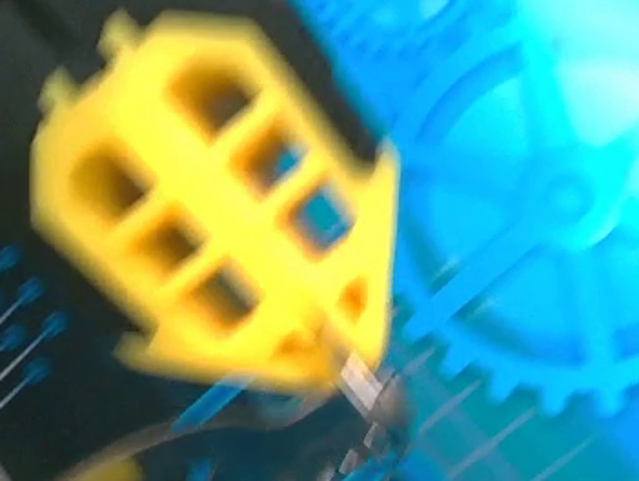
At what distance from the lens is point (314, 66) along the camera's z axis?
9.6 centimetres

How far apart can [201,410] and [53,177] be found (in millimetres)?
478

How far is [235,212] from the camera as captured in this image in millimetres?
102

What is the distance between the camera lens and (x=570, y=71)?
49.8 cm

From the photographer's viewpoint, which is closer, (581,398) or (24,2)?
(24,2)

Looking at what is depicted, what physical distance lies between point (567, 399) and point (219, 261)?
17.18 inches

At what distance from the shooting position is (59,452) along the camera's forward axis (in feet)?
1.895

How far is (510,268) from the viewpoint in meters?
0.500

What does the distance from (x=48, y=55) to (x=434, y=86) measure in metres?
0.451

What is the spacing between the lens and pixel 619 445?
475 mm

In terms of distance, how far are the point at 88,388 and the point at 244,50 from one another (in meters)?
0.534

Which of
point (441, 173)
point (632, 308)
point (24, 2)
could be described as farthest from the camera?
point (441, 173)

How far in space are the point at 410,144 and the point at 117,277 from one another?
43.7 centimetres

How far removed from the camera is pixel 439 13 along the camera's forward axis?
52.2 cm

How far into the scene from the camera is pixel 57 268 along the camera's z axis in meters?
0.102

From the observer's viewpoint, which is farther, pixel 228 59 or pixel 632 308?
pixel 632 308

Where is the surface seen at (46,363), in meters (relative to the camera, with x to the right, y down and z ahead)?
(-0.228, 0.103, 0.585)

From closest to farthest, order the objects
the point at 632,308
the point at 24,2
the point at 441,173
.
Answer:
the point at 24,2 < the point at 632,308 < the point at 441,173

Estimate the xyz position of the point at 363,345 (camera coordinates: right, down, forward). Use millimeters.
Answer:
(7, 17, 113)

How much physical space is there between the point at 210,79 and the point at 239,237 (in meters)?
0.022

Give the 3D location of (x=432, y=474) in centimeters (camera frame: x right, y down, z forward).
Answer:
(8.0, 16.7, 50.5)

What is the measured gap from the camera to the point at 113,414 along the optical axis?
56.8 centimetres

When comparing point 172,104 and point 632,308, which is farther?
point 632,308
